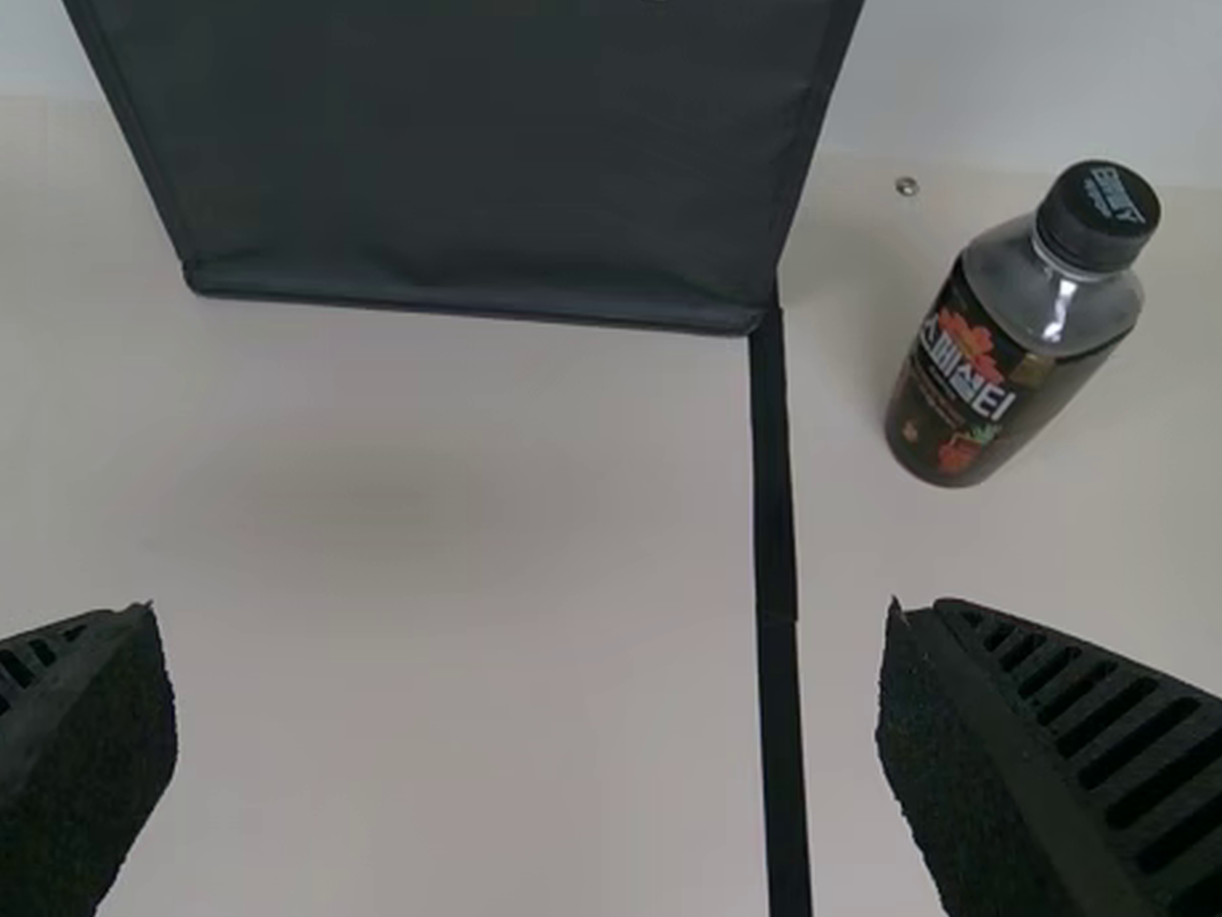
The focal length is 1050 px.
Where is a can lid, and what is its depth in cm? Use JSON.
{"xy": [1096, 221], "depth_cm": 36.7}
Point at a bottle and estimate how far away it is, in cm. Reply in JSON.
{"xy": [1037, 300], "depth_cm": 39.5}
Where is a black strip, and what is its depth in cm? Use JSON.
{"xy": [772, 467], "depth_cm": 50.5}
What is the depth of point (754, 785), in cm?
43.9
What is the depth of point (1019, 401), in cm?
43.0
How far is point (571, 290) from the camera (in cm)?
51.9
